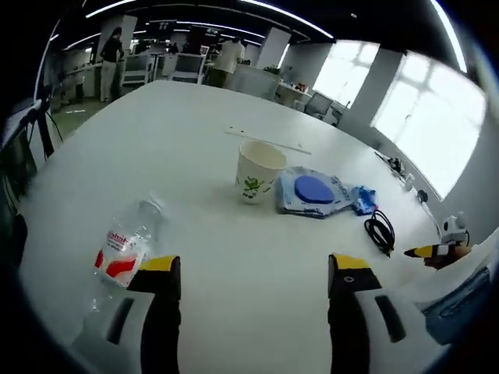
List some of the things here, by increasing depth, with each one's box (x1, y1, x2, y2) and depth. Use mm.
- white paper cup: [235, 141, 286, 204]; 265 mm
- blue crumpled wrapper: [276, 167, 353, 219]; 282 mm
- black coiled cable: [364, 210, 395, 257]; 337 mm
- blue crumpled wrapper: [350, 185, 377, 216]; 390 mm
- office chair: [169, 53, 206, 84]; 1764 mm
- office chair: [303, 92, 333, 120]; 2617 mm
- green potted plant: [264, 65, 281, 76]; 2923 mm

